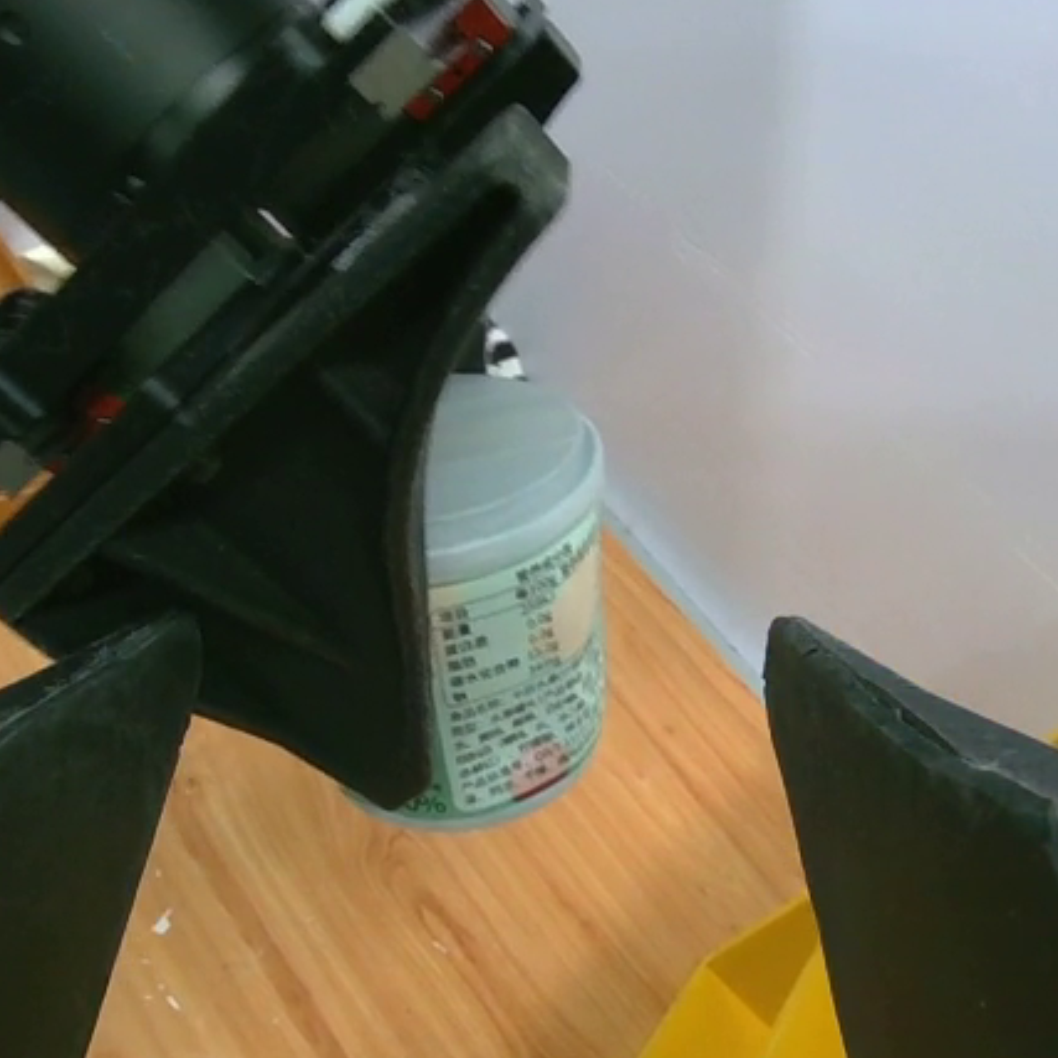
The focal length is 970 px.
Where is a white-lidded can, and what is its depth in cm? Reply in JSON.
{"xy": [514, 481], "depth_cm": 16.9}
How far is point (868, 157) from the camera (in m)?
0.65
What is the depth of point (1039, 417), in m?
0.62
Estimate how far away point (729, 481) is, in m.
0.80
